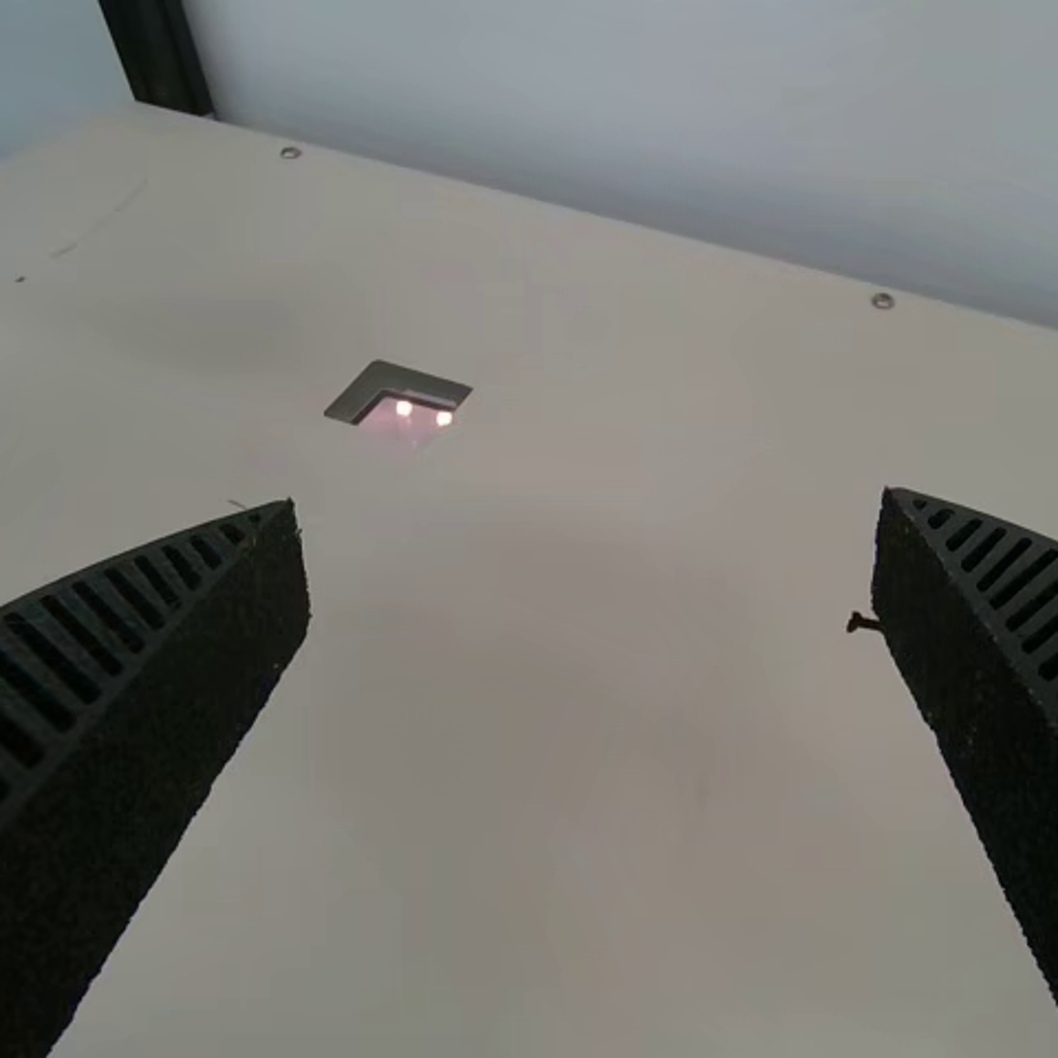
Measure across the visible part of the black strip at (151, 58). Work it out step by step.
Real size: about 5.8 cm
Opposite edges: (124, 67), (194, 46)
Apparent size = sqrt((194 - 124)^2 + (67 - 46)^2) = 73 px
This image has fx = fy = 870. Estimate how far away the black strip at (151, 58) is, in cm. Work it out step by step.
Depth = focal length * real size / apparent size = 870 * 5.8 / 73 = 69.1 cm
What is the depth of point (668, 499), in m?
0.428
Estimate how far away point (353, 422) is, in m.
0.452
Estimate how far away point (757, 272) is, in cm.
56.5
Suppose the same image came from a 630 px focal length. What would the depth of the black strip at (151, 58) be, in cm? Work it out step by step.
Depth = focal length * real size / apparent size = 630 * 5.8 / 73 = 50.1 cm
